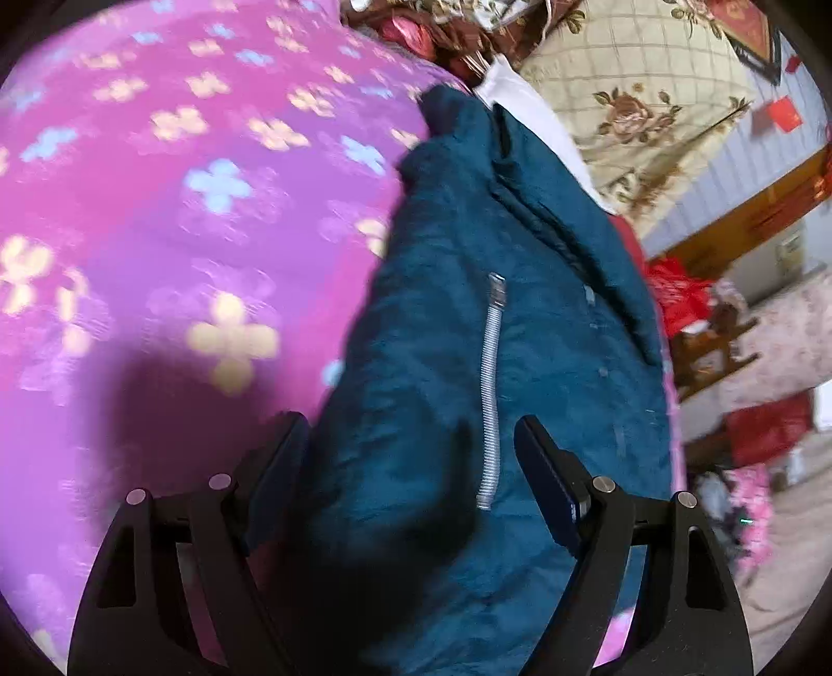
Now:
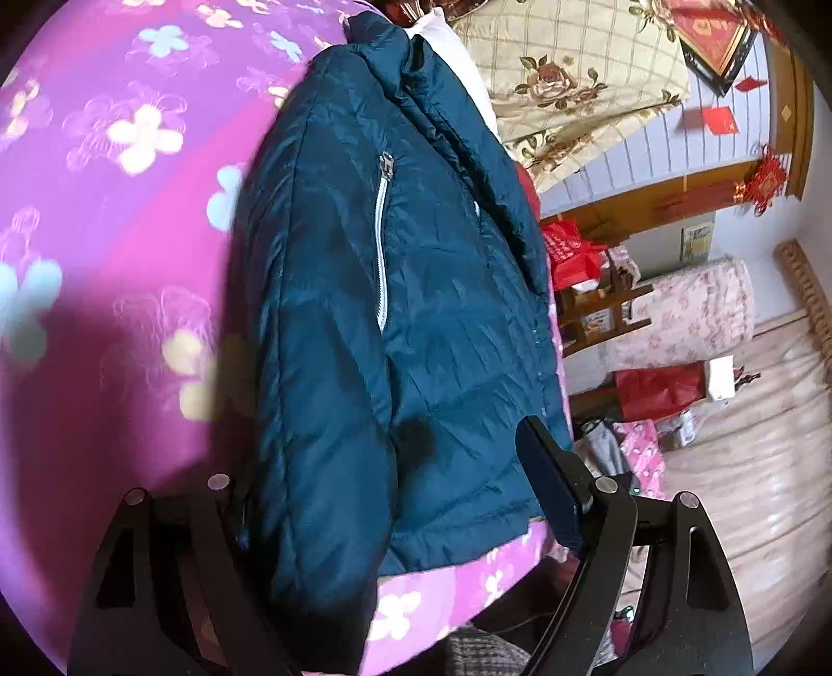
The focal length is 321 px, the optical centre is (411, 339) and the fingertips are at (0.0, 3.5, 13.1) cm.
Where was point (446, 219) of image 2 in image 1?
[564, 331]
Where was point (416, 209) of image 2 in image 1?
[533, 333]
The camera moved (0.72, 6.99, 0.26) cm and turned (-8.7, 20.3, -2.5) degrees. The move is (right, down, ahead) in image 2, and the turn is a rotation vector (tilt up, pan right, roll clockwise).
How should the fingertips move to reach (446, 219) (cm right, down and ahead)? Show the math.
Same point in image 1: (564, 331)
Lens distortion: too large to triangulate
Depth ≈ 25.7 cm
Right of the camera ≈ 3.0 cm
Down from the camera ≈ -10.2 cm
Offset = (right, down, depth) − fingertips = (3.0, -10.2, 25.7) − (0.0, 3.5, 13.1) = (3.0, -13.7, 12.6) cm
If I closed now, would that point be between the fingertips? no
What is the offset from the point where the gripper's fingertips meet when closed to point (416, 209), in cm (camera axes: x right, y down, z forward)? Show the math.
Same point in image 1: (533, 333)
Lens distortion: too large to triangulate
Depth ≈ 22.3 cm
Right of the camera ≈ 0.4 cm
Down from the camera ≈ -9.6 cm
Offset = (right, down, depth) − fingertips = (0.4, -9.6, 22.3) − (0.0, 3.5, 13.1) = (0.4, -13.1, 9.2) cm
If I closed now, would that point be between the fingertips? no
